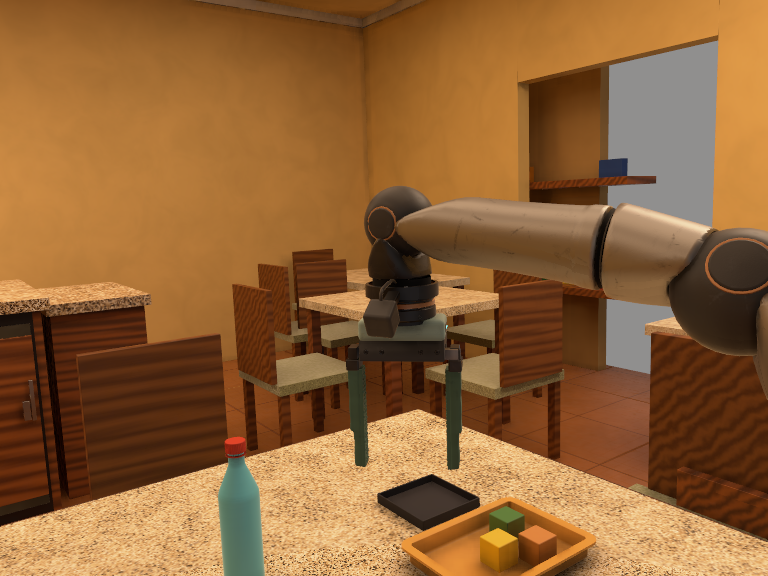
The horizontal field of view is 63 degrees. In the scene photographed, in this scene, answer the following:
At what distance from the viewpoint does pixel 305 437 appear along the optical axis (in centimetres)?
350.0

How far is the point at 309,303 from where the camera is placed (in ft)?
11.874

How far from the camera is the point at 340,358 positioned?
17.372 feet

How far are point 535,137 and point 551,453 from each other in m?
2.683

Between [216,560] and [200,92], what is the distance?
4679 millimetres

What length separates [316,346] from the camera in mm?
3716

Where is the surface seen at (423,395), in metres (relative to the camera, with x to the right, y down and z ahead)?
(0.265, 0.720, 4.189)

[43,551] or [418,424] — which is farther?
[418,424]

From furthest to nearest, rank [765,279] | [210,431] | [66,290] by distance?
1. [66,290]
2. [210,431]
3. [765,279]

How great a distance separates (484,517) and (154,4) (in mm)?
4900

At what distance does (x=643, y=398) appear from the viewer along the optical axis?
12.997ft

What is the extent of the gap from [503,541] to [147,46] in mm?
4853

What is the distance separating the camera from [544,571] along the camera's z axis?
85.3 cm

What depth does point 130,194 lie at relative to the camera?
4772mm

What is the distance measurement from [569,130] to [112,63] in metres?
3.407

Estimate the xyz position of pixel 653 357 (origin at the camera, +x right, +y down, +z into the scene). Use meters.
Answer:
(0.738, 0.190, 1.712)

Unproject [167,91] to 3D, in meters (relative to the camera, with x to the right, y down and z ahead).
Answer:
(-1.685, -1.530, 4.867)

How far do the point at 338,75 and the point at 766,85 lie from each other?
11.885 feet

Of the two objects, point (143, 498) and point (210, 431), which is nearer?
point (143, 498)

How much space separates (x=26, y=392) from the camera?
8.351 ft

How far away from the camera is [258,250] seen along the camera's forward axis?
17.812 feet

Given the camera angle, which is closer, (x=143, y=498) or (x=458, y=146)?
(x=143, y=498)

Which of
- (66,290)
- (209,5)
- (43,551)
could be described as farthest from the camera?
(209,5)
